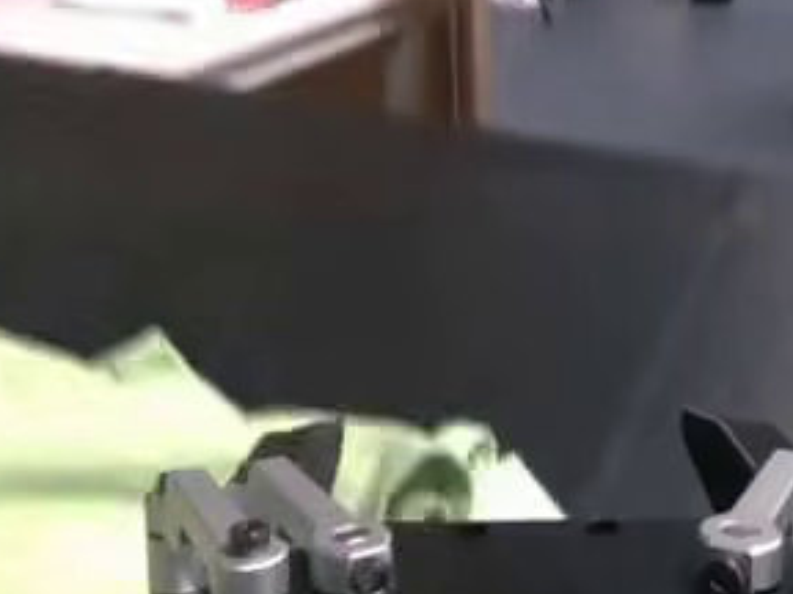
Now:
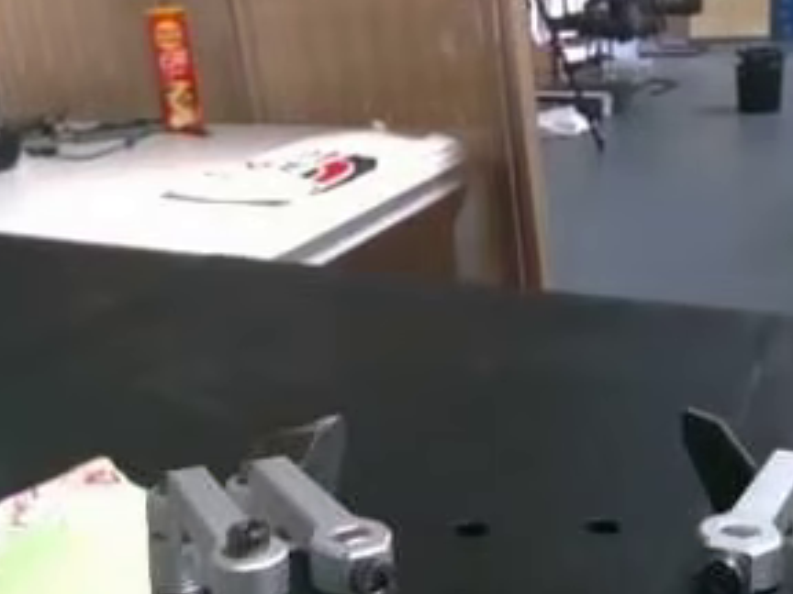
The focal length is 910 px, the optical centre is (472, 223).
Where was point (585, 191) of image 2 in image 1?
[530, 65]
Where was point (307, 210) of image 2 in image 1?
[220, 30]
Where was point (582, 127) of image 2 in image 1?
[531, 2]
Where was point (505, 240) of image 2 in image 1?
[441, 94]
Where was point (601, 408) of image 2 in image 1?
[538, 258]
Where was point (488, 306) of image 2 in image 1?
[415, 141]
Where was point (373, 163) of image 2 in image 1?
out of view
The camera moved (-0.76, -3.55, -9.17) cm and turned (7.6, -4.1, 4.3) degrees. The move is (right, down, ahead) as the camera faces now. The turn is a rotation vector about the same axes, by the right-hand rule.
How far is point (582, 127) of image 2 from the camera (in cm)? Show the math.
Same point in image 1: (531, 2)
Lens distortion: small
With the camera's turn undone = (531, 2) rotated by (-7.6, 4.1, -4.3) degrees = (583, 119)
Disparity in y = 119 - 127 = -8 px, too small to triangulate
Estimated depth ≈ 505.6 cm
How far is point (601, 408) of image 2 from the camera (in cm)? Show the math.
Same point in image 1: (538, 258)
Lens distortion: small
With the camera's turn undone = (538, 258) rotated by (-7.6, 4.1, -4.3) degrees = (612, 373)
Disparity in y = 373 - 408 = -35 px
Pixels from centre = 373 - 223 = 150 px
Depth = (focal length * move down - pixels from centre * move ahead) / disparity = (910 * (-3.55) - 150 * (-9.17)) / (-35) = (-3230.5 - (-1375.5)) / (-35) = -1855 / (-35) = 53.0 cm
